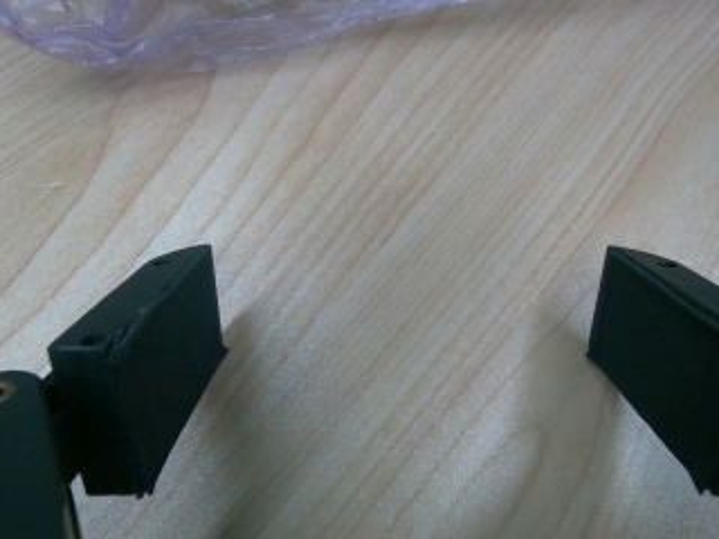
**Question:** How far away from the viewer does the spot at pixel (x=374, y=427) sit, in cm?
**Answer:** It's 9.7 centimetres away.

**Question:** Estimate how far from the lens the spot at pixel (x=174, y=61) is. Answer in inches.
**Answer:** 5.7 inches from the camera.

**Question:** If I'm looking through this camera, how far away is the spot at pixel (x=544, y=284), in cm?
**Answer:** I'd say 11.1 centimetres.

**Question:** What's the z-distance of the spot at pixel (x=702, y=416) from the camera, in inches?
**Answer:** Roughly 2.7 inches.

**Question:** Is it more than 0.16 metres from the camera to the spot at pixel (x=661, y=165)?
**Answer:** no

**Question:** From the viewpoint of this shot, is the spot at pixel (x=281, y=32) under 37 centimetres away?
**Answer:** yes

